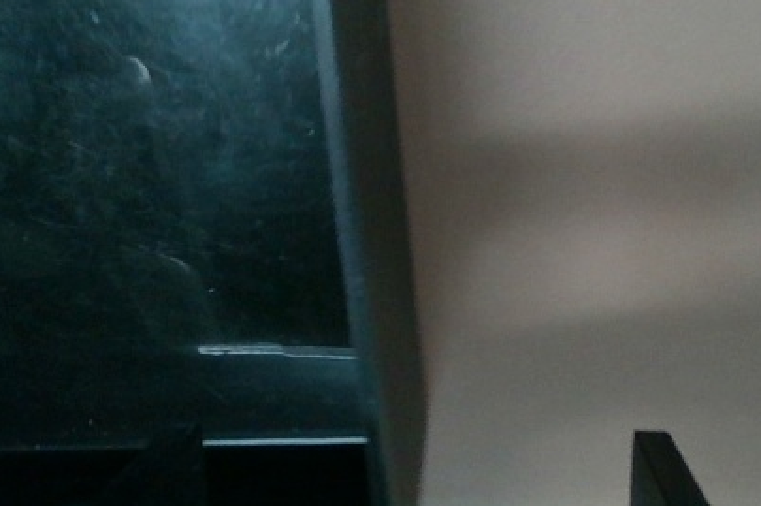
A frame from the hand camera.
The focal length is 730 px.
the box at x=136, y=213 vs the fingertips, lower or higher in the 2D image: higher
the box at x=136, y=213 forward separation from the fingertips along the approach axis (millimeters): 94
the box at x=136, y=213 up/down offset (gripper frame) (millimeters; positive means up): 39
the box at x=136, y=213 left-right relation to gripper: left
